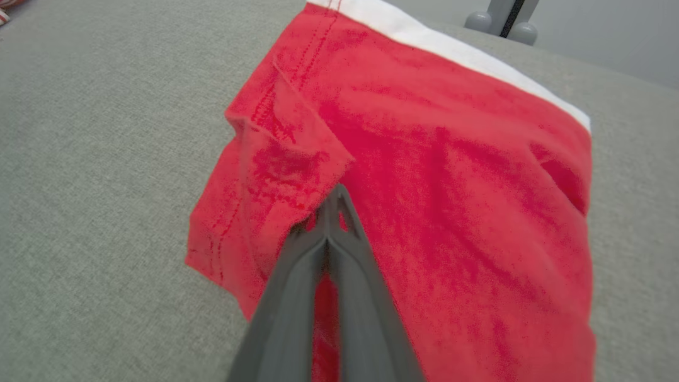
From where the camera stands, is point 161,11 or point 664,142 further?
point 161,11

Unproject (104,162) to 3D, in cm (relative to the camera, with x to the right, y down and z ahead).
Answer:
(-13.4, -1.6, 16.8)

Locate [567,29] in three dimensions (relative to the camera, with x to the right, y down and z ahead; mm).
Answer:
(341, -241, 445)

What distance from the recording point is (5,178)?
16.4cm

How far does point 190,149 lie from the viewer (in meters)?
0.172

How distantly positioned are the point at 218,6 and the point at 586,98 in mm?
309

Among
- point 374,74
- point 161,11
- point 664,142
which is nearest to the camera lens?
point 374,74

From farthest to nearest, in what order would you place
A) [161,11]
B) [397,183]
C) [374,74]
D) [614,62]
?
[614,62] > [161,11] > [374,74] > [397,183]

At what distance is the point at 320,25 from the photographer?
0.491ft

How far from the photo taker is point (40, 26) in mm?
254

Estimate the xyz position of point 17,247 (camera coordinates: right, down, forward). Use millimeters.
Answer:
(-161, 29, 144)

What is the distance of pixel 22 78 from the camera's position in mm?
211

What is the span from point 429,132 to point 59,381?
176mm

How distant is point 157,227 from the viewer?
0.484 feet

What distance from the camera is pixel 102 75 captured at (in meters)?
0.209

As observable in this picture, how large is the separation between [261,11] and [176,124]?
15.2 centimetres

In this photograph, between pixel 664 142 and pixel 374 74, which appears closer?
pixel 374 74

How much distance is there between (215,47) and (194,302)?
18.9 centimetres

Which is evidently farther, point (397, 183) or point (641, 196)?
point (641, 196)

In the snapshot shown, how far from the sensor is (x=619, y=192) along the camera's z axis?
16.2 centimetres

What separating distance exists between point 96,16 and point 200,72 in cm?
15.5

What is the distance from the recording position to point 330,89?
135 millimetres

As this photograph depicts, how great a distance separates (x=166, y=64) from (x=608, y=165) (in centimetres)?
29.1
